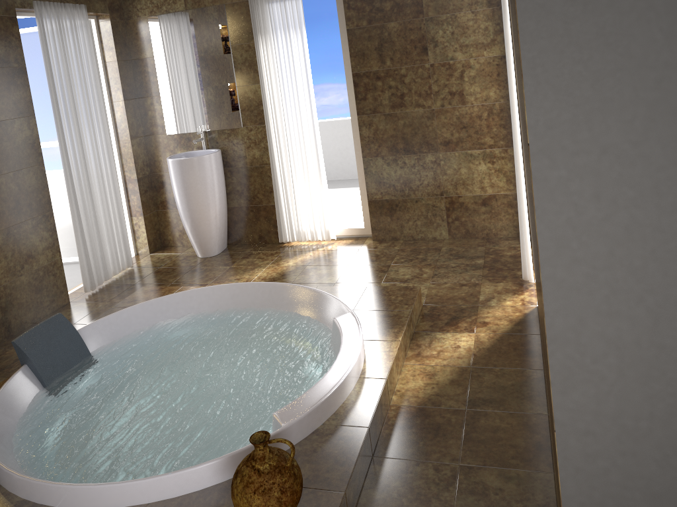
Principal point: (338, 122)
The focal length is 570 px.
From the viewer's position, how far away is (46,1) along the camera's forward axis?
4.28 meters

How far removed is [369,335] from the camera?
295cm

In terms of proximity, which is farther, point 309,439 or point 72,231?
point 72,231

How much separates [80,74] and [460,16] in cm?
302

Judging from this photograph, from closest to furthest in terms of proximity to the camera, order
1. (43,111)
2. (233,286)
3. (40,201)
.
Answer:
1. (233,286)
2. (40,201)
3. (43,111)

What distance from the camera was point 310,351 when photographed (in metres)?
2.95

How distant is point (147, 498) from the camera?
1.97m

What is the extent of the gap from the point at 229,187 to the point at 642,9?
4.77 metres

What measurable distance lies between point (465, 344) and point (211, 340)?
54.9 inches

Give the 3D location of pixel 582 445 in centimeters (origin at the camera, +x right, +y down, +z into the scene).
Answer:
(29, 39, 69)

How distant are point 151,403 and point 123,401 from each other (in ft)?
0.51

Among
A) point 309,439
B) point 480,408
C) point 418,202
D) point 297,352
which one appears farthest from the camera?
point 418,202

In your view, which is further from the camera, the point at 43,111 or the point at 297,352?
the point at 43,111

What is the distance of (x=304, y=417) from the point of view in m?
2.21

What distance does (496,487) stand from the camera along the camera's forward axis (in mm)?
2000

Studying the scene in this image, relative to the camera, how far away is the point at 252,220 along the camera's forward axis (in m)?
5.12

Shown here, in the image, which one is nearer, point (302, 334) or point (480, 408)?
point (480, 408)

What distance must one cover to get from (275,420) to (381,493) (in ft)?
1.54

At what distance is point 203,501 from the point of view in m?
1.94

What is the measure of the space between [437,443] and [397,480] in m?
0.24

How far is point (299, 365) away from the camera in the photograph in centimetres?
283

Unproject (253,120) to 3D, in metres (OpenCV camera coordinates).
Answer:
(-0.74, -0.02, 4.98)

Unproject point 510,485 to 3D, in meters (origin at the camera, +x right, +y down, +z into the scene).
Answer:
(0.60, 1.28, 2.00)
